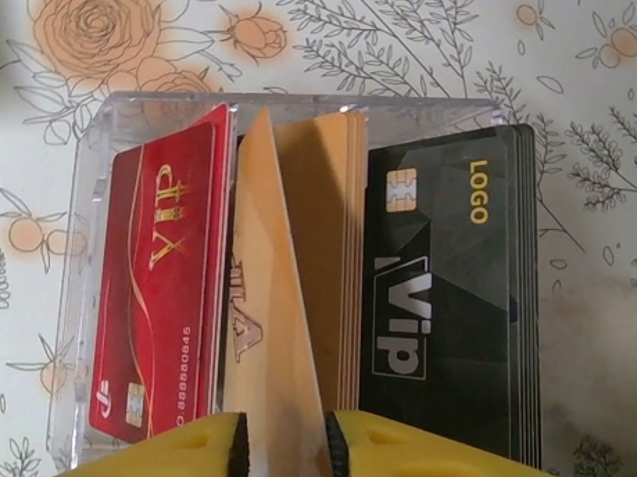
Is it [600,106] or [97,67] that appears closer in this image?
[97,67]

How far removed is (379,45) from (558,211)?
92 millimetres

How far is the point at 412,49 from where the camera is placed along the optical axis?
0.677 ft

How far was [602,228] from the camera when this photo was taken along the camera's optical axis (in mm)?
211

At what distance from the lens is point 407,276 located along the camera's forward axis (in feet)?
0.451

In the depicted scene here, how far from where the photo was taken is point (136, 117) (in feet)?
0.593

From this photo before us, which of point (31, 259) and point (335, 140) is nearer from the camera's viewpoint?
point (335, 140)

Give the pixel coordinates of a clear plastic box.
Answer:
(292, 107)

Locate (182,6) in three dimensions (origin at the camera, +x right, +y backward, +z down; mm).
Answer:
(-49, -192, -84)

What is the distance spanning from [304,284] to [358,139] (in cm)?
3.8

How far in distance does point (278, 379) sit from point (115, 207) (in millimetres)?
88

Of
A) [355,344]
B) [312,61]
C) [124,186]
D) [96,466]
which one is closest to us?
[96,466]

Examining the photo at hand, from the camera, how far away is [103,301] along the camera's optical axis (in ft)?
0.538

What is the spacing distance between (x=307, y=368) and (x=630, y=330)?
0.143 meters

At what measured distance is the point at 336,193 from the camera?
13.2 cm

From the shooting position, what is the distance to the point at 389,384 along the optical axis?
0.448 feet

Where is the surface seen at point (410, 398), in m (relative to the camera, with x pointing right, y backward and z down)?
(0.022, -0.133, 0.039)

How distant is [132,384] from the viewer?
146mm
